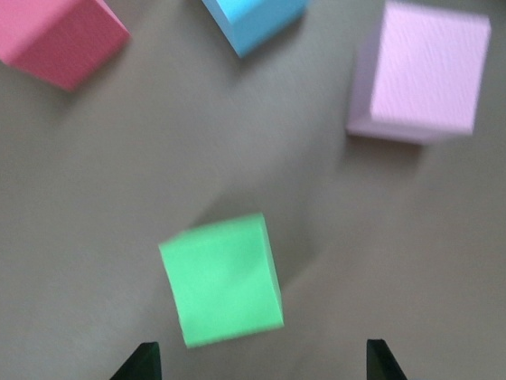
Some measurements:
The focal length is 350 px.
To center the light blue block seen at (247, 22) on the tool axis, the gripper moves 1.1 centimeters left and 16.8 centimeters up.
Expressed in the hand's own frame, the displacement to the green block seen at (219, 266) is 2.8 centimeters left, 2.7 centimeters up and 4.3 centimeters forward.
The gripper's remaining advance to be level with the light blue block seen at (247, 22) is 5.7 centimeters.
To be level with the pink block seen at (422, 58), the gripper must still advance 4.6 centimeters.
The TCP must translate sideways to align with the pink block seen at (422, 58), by 8.7 centimeters right.
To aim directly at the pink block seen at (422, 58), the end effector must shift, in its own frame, up.
